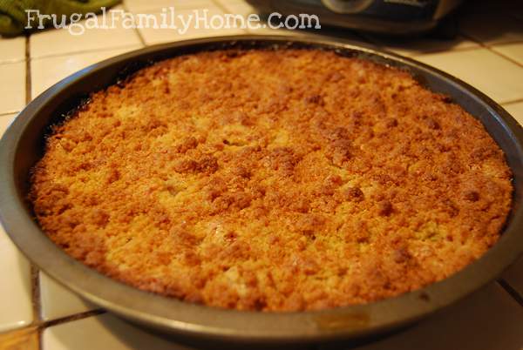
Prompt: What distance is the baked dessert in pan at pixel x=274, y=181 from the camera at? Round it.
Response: 33 cm

